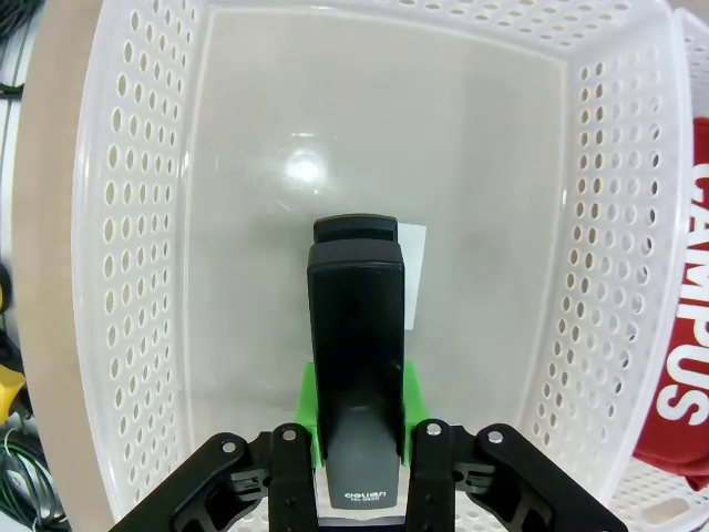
Prompt: Could you tell me whether the stapler would fit into a gap 40 millimeters wide?
Response: Yes.

Prompt: Estimate the camera's range to the stapler. Give it in millimeters. A rough figure will do. Just the number.
Response: 107

